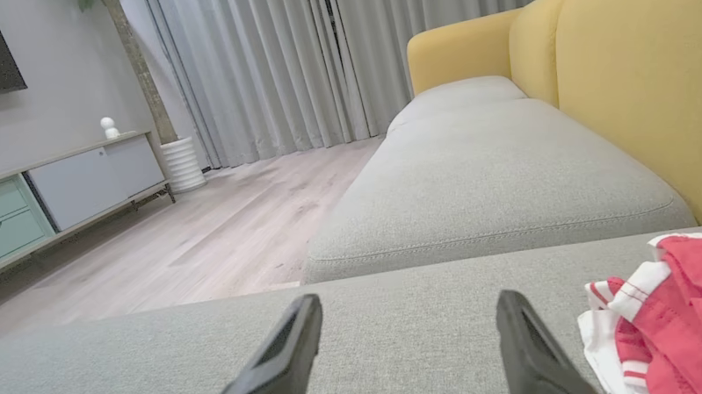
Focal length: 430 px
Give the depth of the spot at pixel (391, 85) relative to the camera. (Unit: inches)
143.8 in

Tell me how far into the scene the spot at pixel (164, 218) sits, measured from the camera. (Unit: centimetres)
276.5 cm

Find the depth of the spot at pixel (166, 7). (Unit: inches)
152.0 in

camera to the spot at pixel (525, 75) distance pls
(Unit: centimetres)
193.7 cm

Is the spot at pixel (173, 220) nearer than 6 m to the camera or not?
Yes

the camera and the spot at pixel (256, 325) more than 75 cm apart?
No

